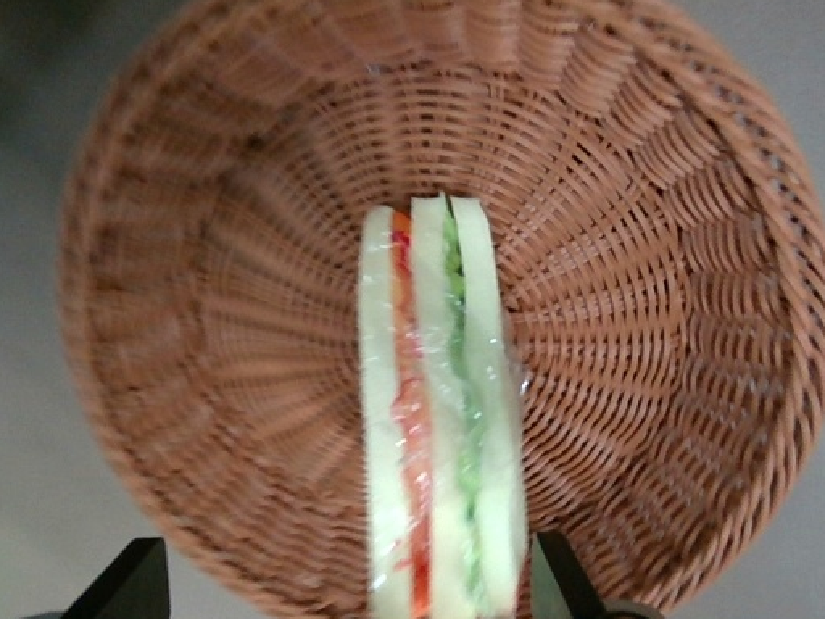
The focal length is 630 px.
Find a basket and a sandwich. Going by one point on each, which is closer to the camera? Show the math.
Basket: at (221, 261), depth ~ 26.4 cm
Sandwich: at (442, 426), depth ~ 21.7 cm
Depths: 21.7 < 26.4
Answer: sandwich
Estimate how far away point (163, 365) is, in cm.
26.0
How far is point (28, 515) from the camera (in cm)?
34.2
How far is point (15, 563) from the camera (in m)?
0.35
